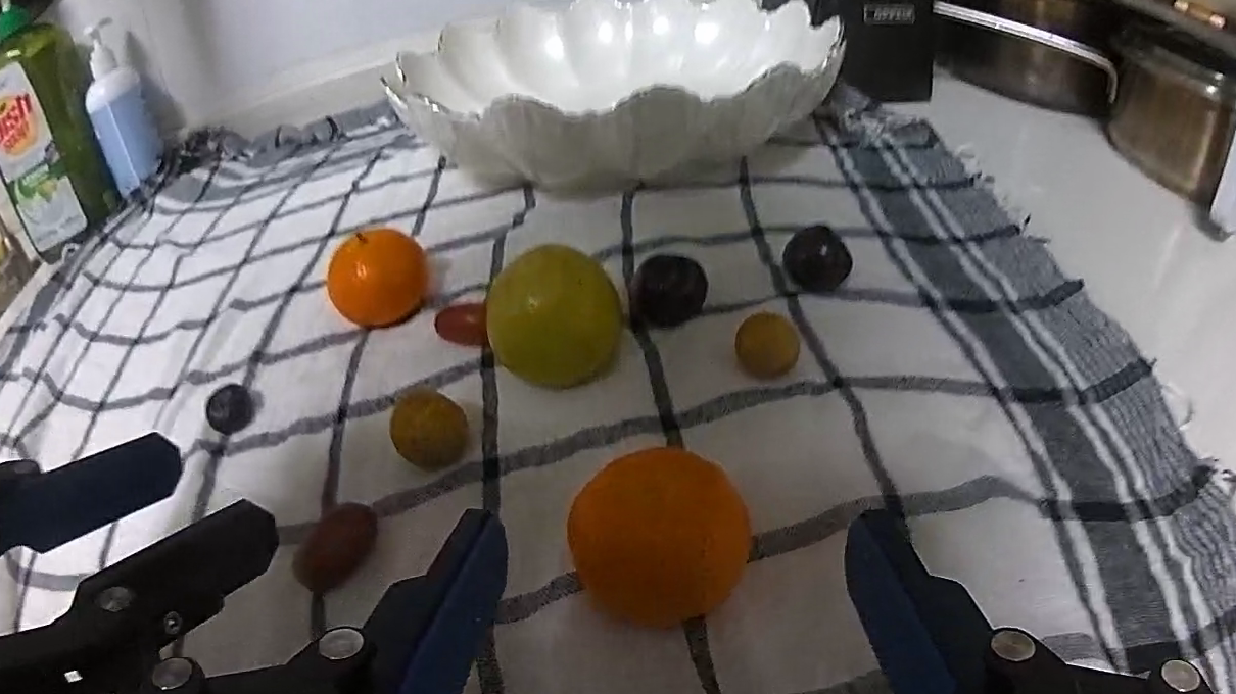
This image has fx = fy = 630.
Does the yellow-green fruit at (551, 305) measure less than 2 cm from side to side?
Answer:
no
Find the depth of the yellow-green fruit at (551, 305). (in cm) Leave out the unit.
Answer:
20.0
